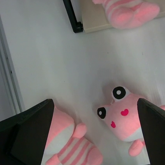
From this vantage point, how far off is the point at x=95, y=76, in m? Depth: 0.398 m.
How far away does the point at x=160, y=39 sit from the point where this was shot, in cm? Its depth is about 35.9 cm.
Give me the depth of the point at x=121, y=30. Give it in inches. About 14.9 in.
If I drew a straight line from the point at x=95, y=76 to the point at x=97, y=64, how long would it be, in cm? roughly 3.3 cm
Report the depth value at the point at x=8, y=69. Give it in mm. About 479 mm.
